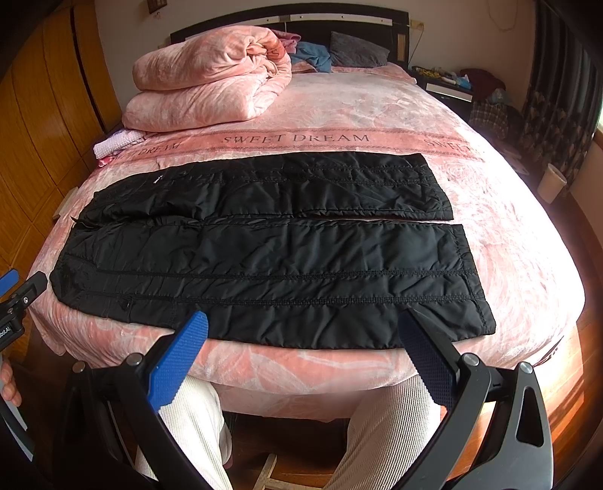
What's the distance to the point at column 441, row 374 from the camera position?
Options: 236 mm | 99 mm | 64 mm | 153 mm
64 mm

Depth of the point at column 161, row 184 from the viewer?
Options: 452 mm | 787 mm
452 mm

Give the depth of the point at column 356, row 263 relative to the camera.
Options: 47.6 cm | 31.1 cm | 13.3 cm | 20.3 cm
31.1 cm

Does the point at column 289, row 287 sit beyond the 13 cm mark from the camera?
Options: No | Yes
Yes

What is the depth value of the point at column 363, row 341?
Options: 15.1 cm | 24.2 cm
24.2 cm

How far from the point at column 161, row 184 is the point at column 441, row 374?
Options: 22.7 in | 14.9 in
22.7 in

